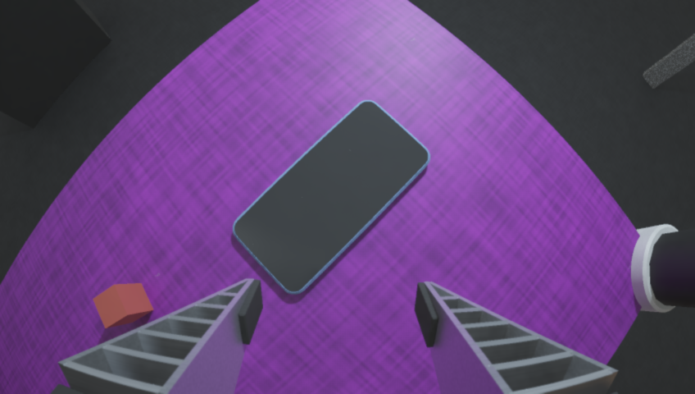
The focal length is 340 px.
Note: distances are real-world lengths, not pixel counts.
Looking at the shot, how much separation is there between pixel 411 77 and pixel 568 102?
1.087 metres

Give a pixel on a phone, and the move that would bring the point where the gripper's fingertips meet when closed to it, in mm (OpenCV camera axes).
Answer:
(330, 195), offset (-9, -37, 135)

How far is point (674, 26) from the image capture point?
117.1 centimetres

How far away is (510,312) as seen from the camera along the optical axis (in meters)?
0.247

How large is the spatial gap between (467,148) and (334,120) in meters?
0.113

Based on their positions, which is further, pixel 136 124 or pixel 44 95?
pixel 44 95

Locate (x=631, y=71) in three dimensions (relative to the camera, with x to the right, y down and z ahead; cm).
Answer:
(125.6, -55.3, 108.2)

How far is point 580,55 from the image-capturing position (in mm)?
1084

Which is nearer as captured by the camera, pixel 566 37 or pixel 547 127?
pixel 547 127

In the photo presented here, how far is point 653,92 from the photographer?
106.7cm

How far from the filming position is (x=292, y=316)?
9.74 inches

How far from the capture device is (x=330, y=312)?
24.8 cm

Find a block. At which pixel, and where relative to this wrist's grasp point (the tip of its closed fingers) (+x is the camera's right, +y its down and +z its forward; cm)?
(122, 304), offset (-16.4, 4.4, 8.6)

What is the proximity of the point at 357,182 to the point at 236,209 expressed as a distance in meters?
0.098

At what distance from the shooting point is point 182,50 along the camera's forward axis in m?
1.069

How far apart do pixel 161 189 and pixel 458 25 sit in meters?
1.172

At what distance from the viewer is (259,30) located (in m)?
0.296

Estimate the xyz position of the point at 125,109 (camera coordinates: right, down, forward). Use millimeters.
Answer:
(-794, -312, 1025)
